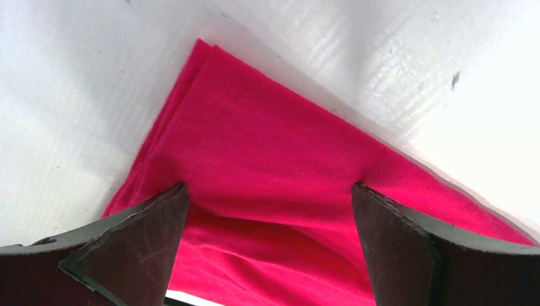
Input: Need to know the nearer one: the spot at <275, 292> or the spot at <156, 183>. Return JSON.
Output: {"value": "spot at <156, 183>"}
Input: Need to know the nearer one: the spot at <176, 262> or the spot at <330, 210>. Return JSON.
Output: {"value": "spot at <330, 210>"}
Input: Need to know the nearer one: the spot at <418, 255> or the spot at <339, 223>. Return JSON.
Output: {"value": "spot at <418, 255>"}
